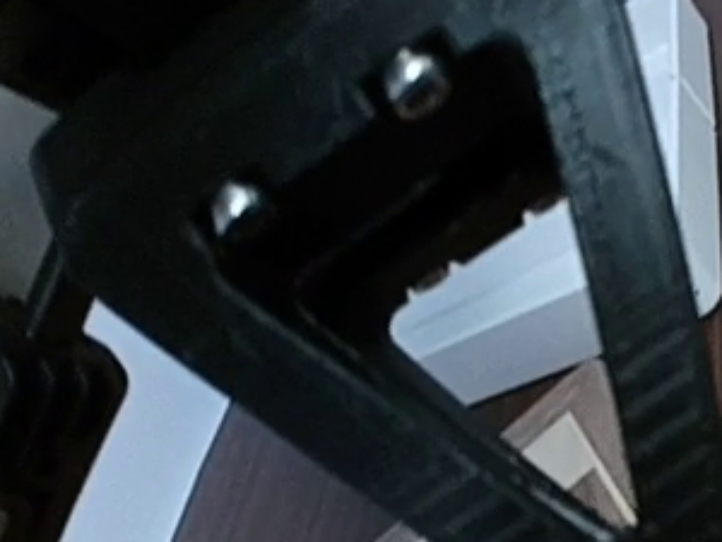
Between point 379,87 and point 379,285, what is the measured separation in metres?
0.039

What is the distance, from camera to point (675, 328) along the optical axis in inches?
2.69

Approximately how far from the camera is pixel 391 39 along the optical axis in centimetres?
7.4

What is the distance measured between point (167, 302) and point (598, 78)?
47 mm

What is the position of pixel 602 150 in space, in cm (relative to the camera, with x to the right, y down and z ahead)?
(2.1, -1.1, 6.9)

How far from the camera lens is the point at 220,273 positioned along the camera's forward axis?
0.080 m

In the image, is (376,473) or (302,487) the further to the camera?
(302,487)

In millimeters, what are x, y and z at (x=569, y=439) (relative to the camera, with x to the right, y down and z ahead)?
(79, 64, 297)

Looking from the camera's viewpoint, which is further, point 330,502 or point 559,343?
point 330,502

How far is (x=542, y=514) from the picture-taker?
0.072 meters

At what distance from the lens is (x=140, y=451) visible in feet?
2.101

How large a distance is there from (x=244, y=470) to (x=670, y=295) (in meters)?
0.527

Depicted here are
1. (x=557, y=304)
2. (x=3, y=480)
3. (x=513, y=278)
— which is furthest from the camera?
(x=513, y=278)

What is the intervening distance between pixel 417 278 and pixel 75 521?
0.560 m

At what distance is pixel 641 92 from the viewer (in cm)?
6.7

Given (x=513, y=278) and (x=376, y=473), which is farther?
(x=513, y=278)

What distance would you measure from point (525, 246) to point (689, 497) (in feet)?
1.310

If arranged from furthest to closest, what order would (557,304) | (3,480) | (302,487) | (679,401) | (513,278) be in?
1. (302,487)
2. (513,278)
3. (557,304)
4. (3,480)
5. (679,401)

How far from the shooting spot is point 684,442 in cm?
6.8

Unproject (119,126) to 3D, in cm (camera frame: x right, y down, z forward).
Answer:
(-2.6, -1.5, 8.3)

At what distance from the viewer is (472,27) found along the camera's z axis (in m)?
0.071

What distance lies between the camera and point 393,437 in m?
0.076
